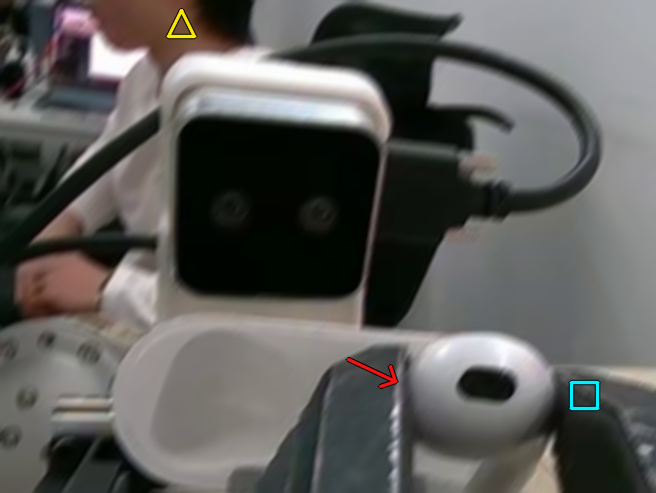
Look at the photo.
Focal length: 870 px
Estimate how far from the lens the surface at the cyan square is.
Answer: ~3.4 inches
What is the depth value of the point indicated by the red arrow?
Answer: ~3.3 inches
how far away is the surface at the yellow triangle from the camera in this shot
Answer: ~39.8 inches
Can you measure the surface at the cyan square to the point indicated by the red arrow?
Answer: ~0.8 inches
